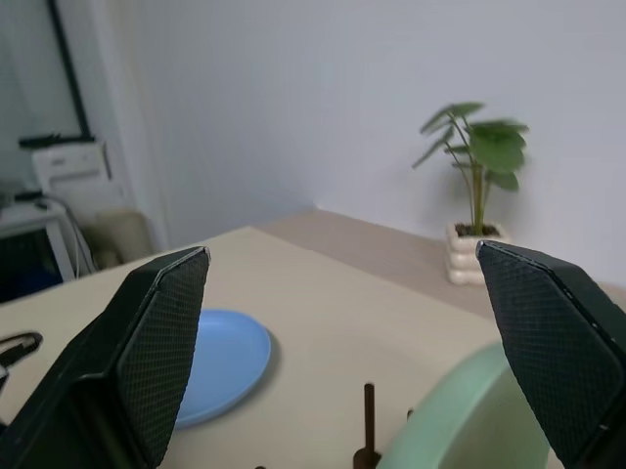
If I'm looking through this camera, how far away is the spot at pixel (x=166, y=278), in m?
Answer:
0.074 m.
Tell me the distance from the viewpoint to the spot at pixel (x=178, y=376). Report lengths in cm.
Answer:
7.7 cm.
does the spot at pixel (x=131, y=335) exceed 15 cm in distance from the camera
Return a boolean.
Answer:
False
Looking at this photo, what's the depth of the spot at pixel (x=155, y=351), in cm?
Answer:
6.8 cm.
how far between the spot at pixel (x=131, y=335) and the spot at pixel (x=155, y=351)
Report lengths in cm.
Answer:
0.8 cm.
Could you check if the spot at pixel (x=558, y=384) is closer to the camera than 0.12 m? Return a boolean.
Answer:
True
